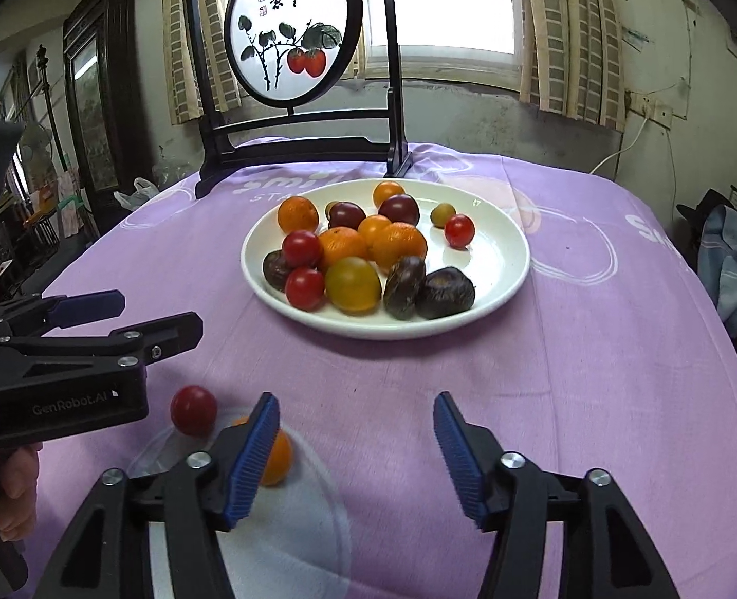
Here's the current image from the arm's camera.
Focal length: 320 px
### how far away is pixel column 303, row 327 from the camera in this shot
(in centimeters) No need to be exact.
23 centimeters.

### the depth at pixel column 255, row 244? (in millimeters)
275 millimeters.

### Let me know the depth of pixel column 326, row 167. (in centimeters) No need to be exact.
49 centimeters.

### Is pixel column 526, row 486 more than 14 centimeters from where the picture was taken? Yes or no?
No.

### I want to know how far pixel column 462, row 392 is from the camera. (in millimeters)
184 millimeters.

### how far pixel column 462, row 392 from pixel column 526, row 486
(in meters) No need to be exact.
0.12 meters.

